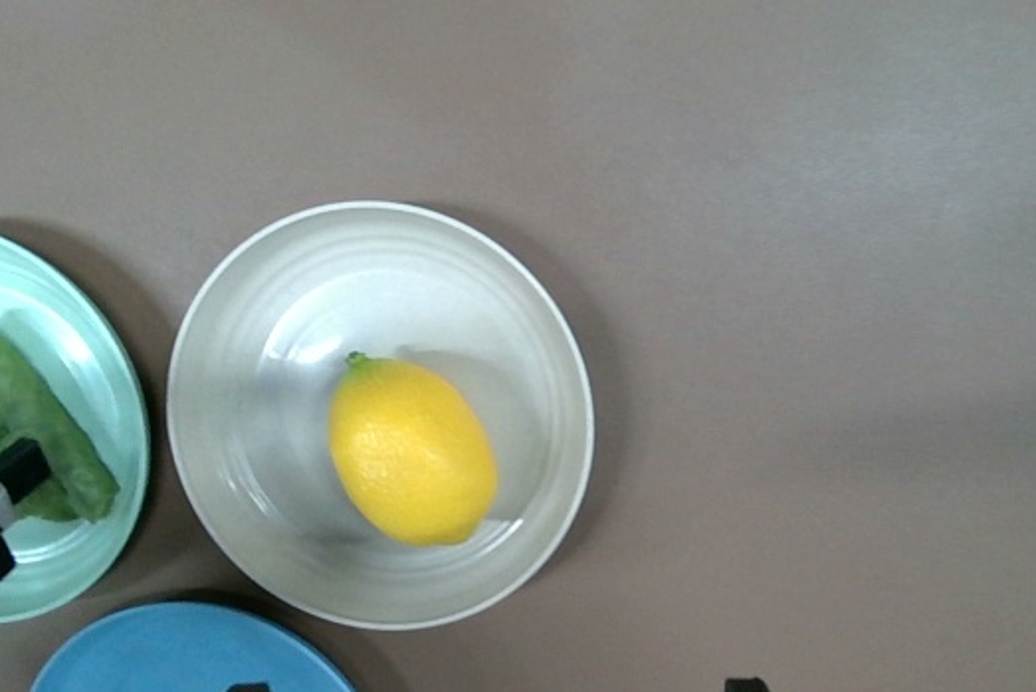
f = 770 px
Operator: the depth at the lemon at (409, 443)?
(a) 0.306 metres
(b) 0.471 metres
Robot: a
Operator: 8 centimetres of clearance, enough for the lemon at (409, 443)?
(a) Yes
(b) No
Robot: a
